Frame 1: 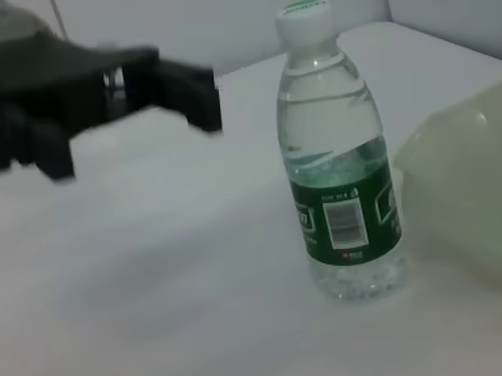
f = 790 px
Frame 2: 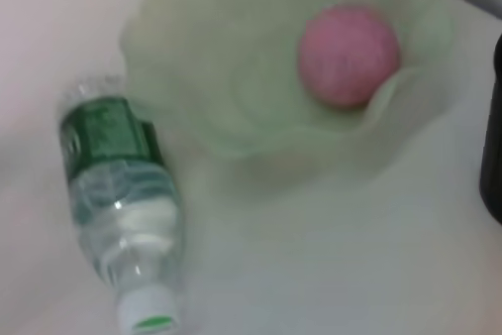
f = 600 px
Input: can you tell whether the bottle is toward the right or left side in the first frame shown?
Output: Right.
